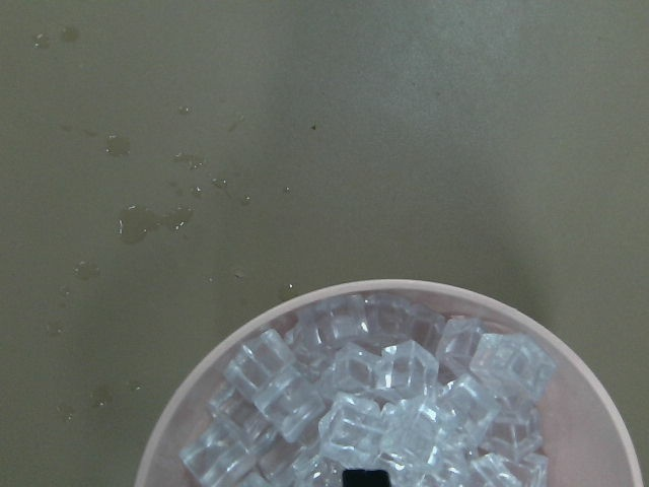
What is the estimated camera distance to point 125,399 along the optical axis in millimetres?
276

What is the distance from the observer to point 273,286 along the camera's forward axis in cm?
27.5

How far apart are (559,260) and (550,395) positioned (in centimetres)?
9.2

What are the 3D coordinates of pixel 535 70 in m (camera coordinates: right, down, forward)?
(0.122, -0.100, 0.273)

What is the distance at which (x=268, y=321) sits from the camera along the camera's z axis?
0.580 ft

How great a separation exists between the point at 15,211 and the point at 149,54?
119 mm

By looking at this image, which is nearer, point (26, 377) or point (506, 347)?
point (506, 347)

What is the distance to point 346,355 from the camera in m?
0.219

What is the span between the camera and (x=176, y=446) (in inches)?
7.92

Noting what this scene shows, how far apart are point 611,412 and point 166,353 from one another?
0.225 metres

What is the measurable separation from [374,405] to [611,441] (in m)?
0.097

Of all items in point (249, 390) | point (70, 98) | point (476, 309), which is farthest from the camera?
point (70, 98)

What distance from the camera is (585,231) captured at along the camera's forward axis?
0.278 meters

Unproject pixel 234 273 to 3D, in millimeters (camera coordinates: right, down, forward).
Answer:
(-53, 18, 274)

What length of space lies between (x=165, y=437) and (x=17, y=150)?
7.60 inches

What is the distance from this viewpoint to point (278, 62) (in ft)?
0.885

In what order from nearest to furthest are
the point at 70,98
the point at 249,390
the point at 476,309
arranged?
the point at 476,309 < the point at 249,390 < the point at 70,98

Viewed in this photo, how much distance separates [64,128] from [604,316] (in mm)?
336

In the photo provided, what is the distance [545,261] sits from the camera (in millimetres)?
278

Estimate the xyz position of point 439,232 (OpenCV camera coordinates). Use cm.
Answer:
(6.7, -0.5, 27.6)

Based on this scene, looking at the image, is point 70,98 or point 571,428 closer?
point 571,428

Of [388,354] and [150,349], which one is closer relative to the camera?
[388,354]

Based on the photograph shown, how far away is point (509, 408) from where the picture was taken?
217 millimetres
